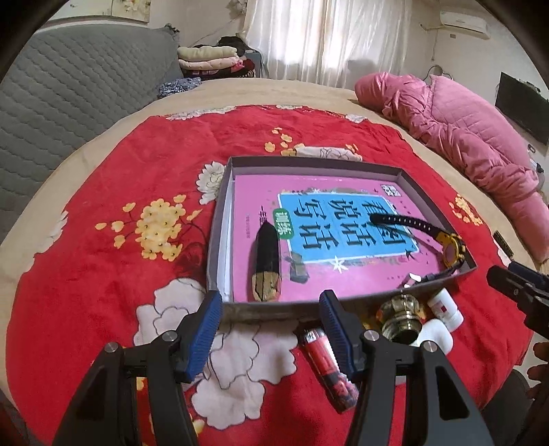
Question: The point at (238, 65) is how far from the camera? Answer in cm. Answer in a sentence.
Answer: The distance from the camera to the point at (238, 65) is 130.1 centimeters.

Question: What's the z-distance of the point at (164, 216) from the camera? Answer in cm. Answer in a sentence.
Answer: Looking through the camera, the point at (164, 216) is about 23.5 centimeters away.

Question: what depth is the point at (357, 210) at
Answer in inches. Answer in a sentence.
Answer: From the lens, the point at (357, 210) is about 10.4 inches away.

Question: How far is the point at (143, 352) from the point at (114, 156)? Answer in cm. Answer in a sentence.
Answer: The distance from the point at (143, 352) to the point at (114, 156) is 44.8 centimeters.

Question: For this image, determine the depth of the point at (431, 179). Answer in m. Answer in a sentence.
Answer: The point at (431, 179) is at a depth of 0.381 meters.

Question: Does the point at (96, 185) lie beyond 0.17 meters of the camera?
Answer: yes

